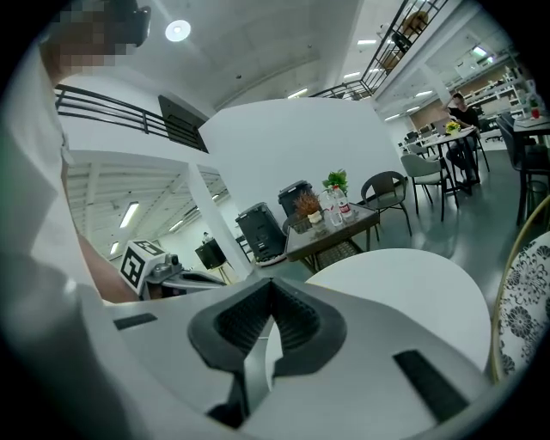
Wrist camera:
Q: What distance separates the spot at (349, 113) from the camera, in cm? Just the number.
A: 214.9
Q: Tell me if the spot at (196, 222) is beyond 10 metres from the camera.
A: No
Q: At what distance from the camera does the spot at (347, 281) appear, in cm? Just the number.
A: 34.3
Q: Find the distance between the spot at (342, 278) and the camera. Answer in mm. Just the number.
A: 365
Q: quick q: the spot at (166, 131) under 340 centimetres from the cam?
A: Yes
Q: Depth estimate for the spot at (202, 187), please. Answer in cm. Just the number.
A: 215.5
